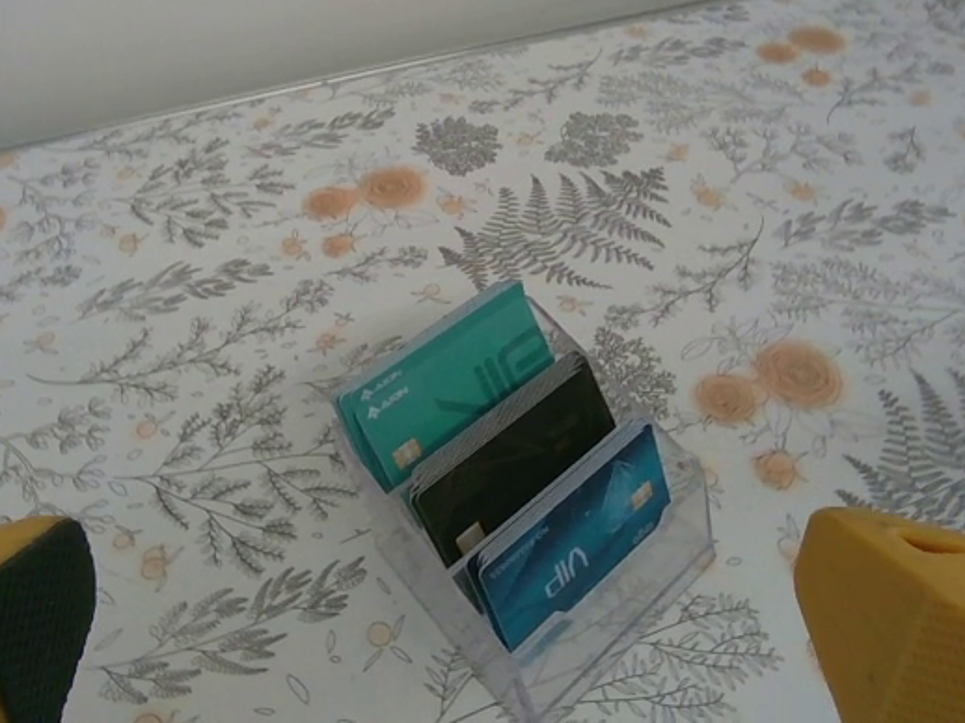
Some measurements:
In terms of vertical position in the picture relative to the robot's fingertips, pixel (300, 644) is further down.
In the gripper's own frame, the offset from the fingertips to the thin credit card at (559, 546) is 45 millimeters right, 131 millimeters down and 129 millimeters forward.
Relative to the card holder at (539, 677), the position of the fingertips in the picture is higher.
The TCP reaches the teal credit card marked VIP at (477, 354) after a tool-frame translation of 17 millimeters right, 82 millimeters down and 182 millimeters forward.
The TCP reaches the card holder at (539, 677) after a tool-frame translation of 38 millimeters right, 177 millimeters down and 110 millimeters forward.
